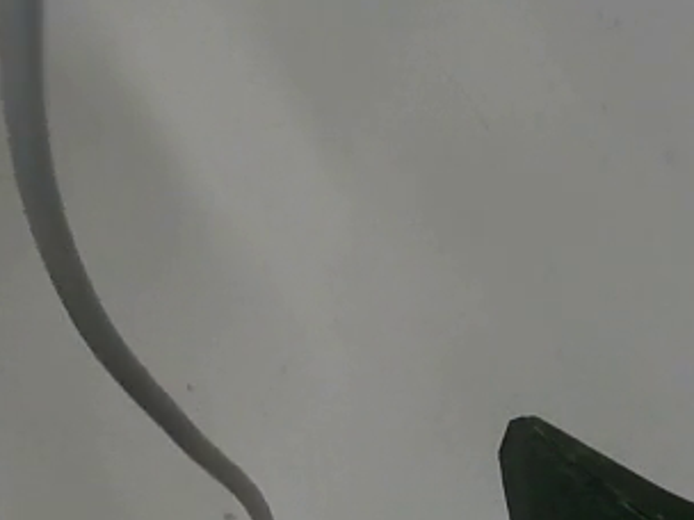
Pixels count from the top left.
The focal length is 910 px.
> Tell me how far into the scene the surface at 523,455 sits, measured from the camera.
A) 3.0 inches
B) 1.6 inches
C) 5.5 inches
C)
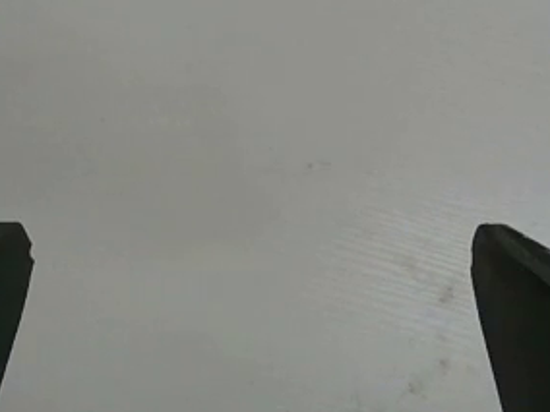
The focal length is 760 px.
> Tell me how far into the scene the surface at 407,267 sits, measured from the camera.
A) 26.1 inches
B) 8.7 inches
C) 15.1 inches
C)
